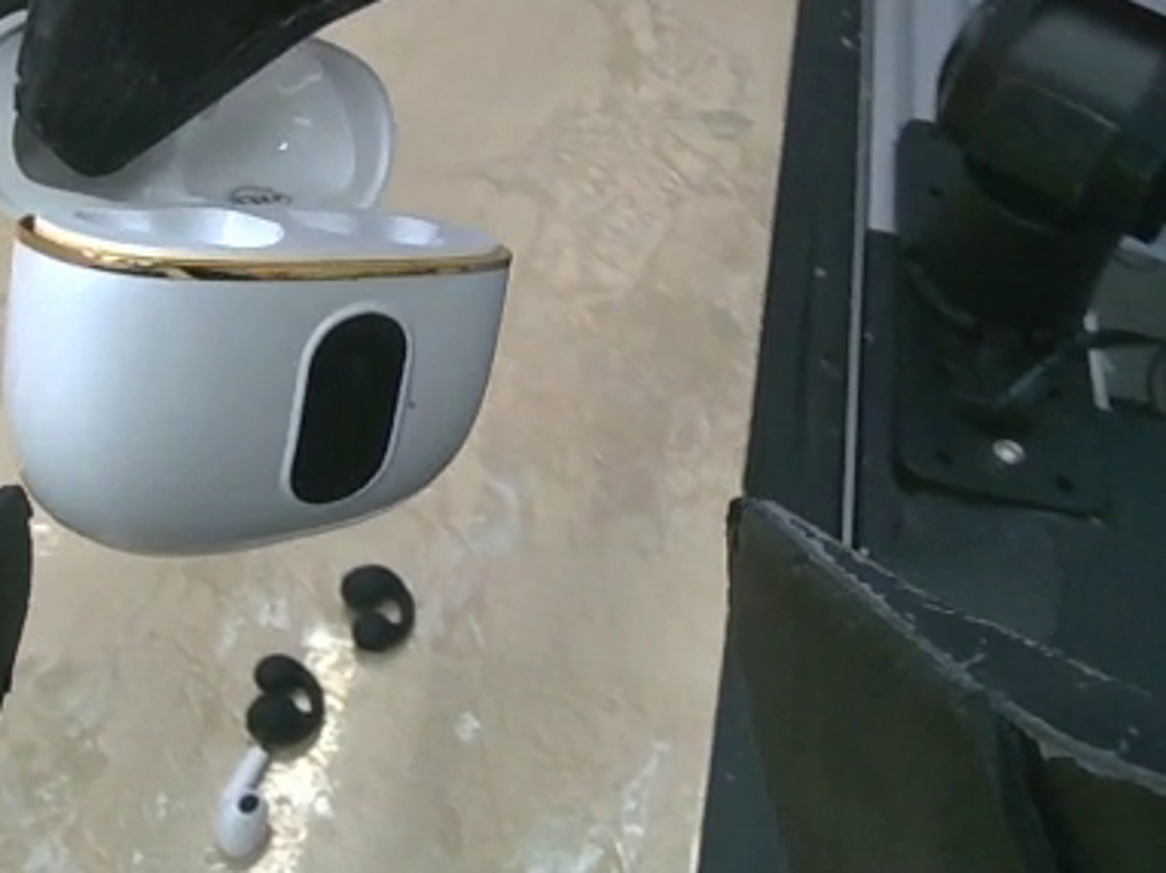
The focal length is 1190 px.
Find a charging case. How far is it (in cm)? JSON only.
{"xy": [251, 349], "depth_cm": 10.1}
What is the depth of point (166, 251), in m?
0.096
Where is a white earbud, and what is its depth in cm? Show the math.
Location: (245, 813)
Endpoints: (242, 761), (242, 859)
Size in the image = 859 - 761 = 98 px
Real size ≈ 2.6 cm
Distance from the camera = focal length · real size / size in the image = 1190 · 2.6 / 98 = 31.6 cm
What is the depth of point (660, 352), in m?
0.452
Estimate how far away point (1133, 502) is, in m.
0.403
